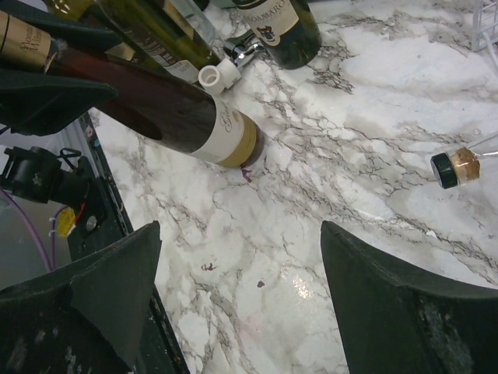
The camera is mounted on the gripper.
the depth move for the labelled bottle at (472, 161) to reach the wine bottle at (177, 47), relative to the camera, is farther
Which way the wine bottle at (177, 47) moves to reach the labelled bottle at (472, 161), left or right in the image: right.
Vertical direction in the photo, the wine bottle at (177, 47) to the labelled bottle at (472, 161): down.
